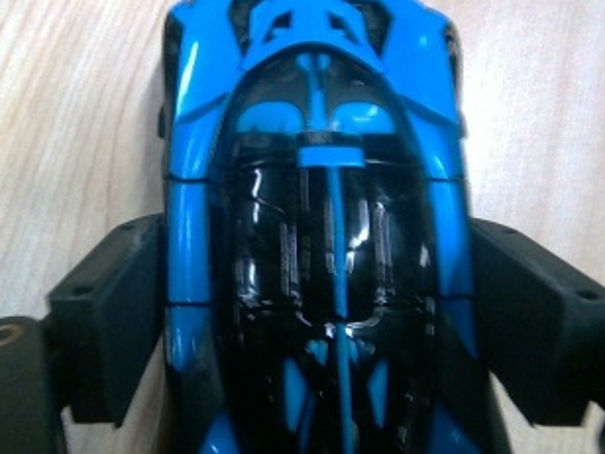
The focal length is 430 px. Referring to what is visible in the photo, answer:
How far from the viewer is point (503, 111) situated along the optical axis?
0.414 ft

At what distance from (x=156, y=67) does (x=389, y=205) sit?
79 millimetres

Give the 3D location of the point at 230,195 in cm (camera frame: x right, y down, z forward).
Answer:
(-1.3, -0.6, 7.5)

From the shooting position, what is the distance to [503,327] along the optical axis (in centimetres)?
7.6

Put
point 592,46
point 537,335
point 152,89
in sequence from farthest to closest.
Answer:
1. point 592,46
2. point 152,89
3. point 537,335

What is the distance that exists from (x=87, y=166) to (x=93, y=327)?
0.204 ft

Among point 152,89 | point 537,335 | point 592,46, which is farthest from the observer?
point 592,46

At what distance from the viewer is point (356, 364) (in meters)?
0.069

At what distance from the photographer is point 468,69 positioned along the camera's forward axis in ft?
0.420

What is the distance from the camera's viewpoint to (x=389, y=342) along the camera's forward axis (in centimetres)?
7.1

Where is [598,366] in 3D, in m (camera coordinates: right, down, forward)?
(0.044, 0.021, 0.066)

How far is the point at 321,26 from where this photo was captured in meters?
0.085

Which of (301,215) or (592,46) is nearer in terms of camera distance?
(301,215)

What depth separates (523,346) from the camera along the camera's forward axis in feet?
0.237

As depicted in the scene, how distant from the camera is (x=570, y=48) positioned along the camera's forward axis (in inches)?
5.28

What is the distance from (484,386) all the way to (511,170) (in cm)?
6.8

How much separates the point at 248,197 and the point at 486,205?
7.4 cm

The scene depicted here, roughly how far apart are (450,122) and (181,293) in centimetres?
6.6

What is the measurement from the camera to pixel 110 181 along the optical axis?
107mm

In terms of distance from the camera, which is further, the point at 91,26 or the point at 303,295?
the point at 91,26

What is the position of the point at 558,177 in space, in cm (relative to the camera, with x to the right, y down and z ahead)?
(7.1, -1.4, 12.4)

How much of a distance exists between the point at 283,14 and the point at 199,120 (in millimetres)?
29
